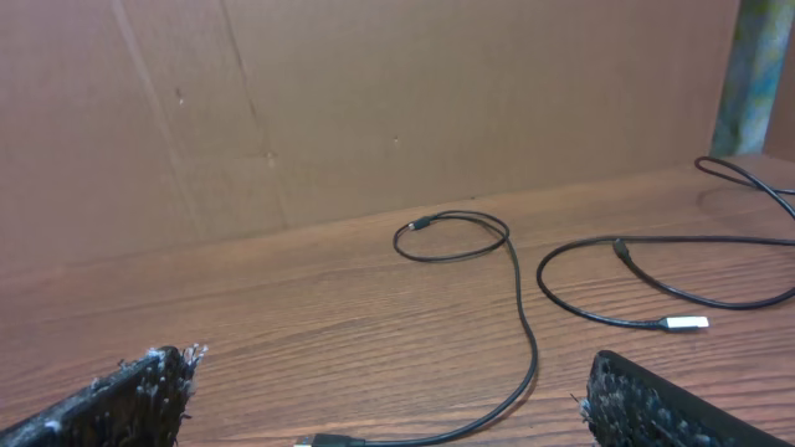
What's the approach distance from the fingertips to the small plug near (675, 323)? 7.5 in.
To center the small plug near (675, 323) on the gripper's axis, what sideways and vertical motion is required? Right: 8.9 in; down: 5.4 in.
